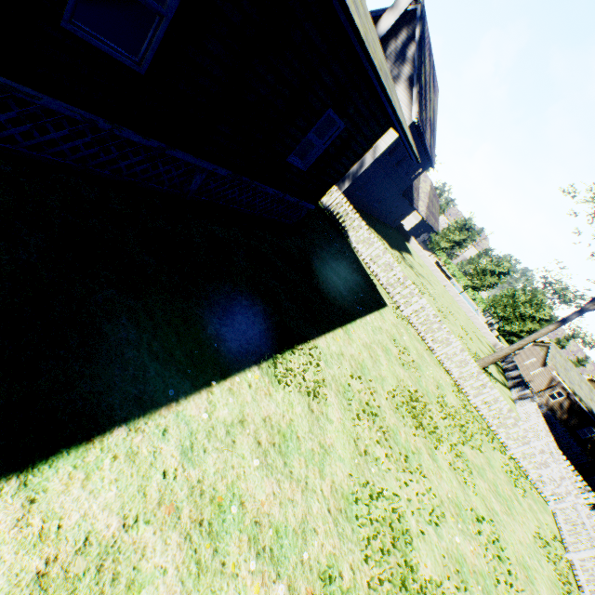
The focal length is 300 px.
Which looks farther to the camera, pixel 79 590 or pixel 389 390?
pixel 389 390

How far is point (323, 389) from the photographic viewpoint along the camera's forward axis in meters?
6.20

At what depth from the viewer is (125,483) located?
2.97 m

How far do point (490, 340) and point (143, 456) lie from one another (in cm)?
4291

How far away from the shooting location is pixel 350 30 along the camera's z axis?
14.0 feet

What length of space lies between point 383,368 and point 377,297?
5094 mm

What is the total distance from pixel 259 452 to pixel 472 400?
12923mm

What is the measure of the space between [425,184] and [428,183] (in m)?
0.66

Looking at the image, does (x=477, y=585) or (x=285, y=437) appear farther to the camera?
(x=477, y=585)

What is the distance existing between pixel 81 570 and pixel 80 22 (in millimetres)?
9439

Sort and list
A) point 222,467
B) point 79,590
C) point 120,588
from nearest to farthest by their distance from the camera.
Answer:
point 79,590 → point 120,588 → point 222,467

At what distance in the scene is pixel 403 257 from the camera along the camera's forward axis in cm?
2834

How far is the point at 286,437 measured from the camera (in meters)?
4.80

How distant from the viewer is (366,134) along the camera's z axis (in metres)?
8.93

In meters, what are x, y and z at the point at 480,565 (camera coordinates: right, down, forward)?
(3.96, 5.81, 6.44)

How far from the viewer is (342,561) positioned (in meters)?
4.16

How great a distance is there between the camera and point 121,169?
5.97 m

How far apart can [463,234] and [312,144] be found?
115 feet

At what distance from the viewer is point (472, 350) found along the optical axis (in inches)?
943

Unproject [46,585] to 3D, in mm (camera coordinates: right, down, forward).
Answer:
(-1902, 2184, 2258)

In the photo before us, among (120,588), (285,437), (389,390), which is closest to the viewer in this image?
(120,588)

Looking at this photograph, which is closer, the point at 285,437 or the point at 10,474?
the point at 10,474

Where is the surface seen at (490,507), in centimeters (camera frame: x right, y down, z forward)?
(556, 604, 858)
